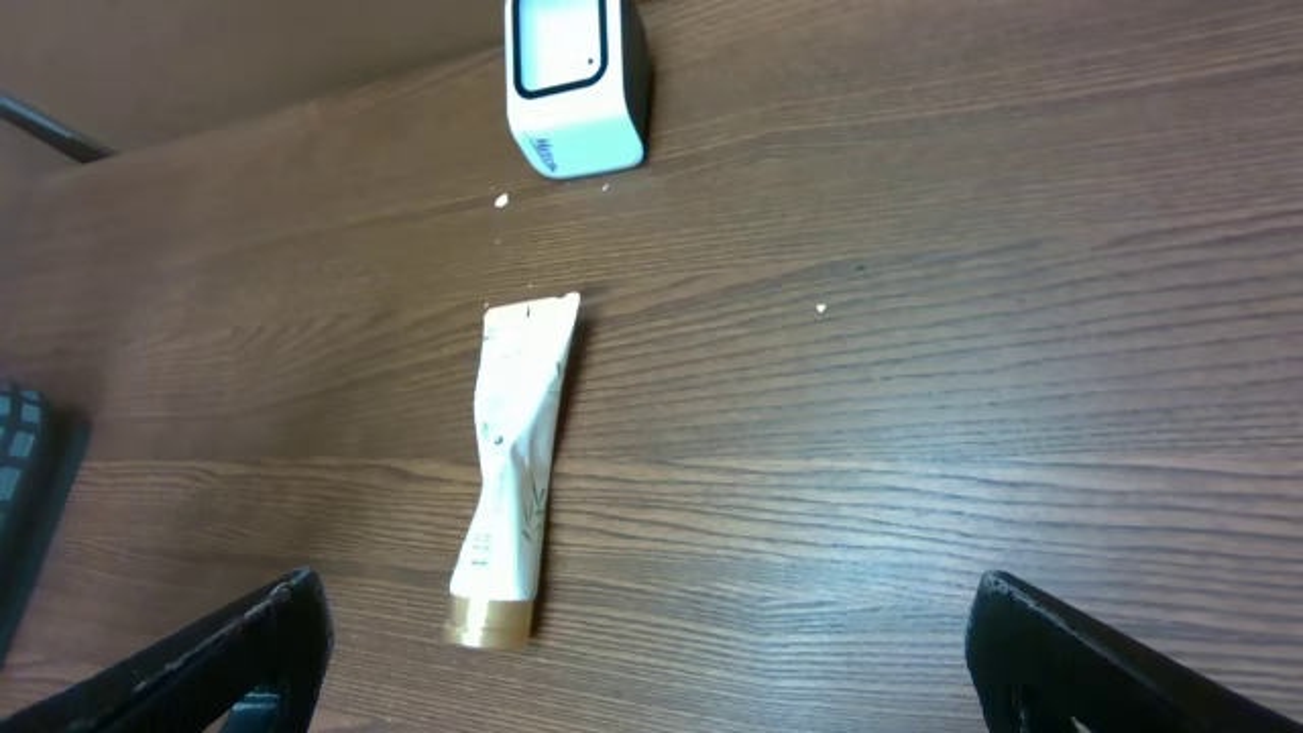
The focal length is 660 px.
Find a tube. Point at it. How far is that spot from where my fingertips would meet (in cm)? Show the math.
Where the fingertips would meet: at (643, 605), depth ≈ 9.5 cm
Tube: at (526, 326), depth ≈ 44.7 cm
Forward = object depth − fingertip depth = 44.7 − 9.5 = 35.2 cm
Right of the fingertips ≈ -8.0 cm
Down from the fingertips ≈ -6.0 cm
Total distance = √(forward² + right² + down²) = √(35.2² + (-8.0)² + (-6.0)²) = 36.6 cm
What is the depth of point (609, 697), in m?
0.357
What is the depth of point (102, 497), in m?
0.583
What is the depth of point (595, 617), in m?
0.375
